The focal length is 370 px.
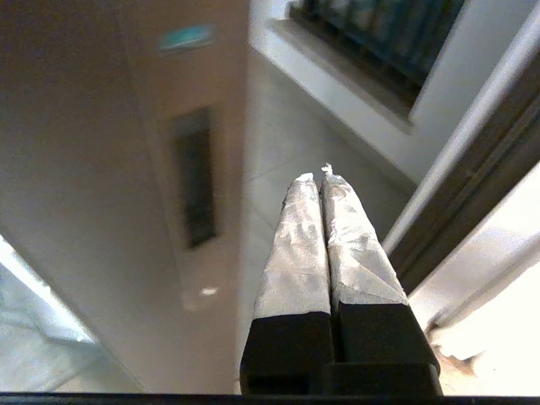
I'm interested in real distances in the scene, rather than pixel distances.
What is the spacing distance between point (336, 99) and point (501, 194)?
104.8 centimetres

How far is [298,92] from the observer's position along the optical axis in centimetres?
191.8

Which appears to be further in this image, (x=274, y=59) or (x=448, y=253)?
(x=274, y=59)

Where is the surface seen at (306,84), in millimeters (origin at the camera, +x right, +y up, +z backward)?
(180, 567, -1753)

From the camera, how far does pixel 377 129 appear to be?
1491mm

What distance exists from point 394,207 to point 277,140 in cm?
61.8

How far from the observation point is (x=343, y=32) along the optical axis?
1.64 m

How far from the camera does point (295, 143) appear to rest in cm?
172.4

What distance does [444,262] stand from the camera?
32.70 inches

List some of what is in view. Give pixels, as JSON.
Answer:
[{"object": "small bright label", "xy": [185, 36]}]

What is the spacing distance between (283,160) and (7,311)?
1.15 metres

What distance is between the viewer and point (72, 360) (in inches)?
43.82

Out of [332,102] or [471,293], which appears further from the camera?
[332,102]

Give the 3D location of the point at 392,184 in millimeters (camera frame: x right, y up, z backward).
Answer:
(552, 79, -1617)

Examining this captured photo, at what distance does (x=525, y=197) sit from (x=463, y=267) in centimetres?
24.6

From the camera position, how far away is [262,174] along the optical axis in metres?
1.60

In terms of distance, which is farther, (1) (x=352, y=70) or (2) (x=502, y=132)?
(1) (x=352, y=70)

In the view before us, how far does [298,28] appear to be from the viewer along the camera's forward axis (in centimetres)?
172.4
